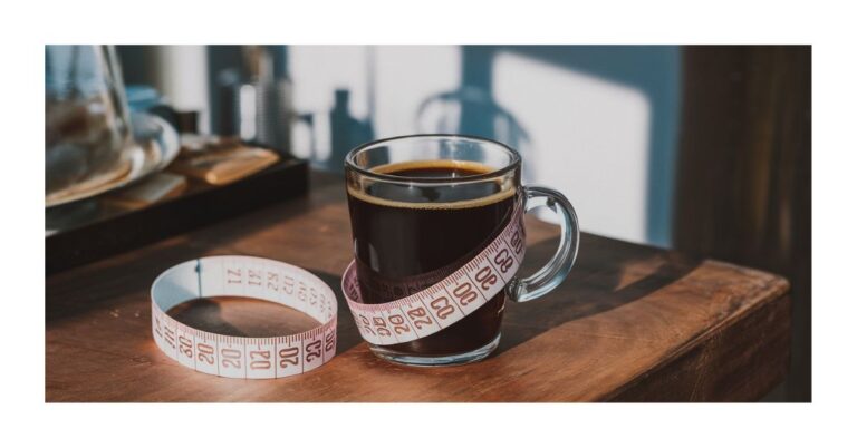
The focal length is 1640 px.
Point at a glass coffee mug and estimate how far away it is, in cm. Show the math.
Location: (443, 231)
Edges: (403, 137), (492, 349)
Apparent size = sqrt((492 - 403)^2 + (349 - 137)^2) = 230 px
Actual size ≈ 11.5 cm
Distance = focal length * actual size / apparent size = 1640 * 11.5 / 230 = 82.0 cm
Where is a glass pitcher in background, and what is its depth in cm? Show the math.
Location: (84, 119)
Edges: (83, 190), (84, 46)
Apparent size = sqrt((84 - 83)^2 + (190 - 46)^2) = 144 px
Actual size ≈ 9.1 cm
Distance = focal length * actual size / apparent size = 1640 * 9.1 / 144 = 103.6 cm
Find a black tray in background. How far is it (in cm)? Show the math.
Location: (174, 216)
Edges: (47, 256), (308, 172)
Apparent size = sqrt((308 - 47)^2 + (256 - 172)^2) = 274 px
Actual size ≈ 17.0 cm
Distance = focal length * actual size / apparent size = 1640 * 17.0 / 274 = 101.8 cm
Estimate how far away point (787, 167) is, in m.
1.33
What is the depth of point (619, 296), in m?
0.93
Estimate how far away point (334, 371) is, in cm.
83.6
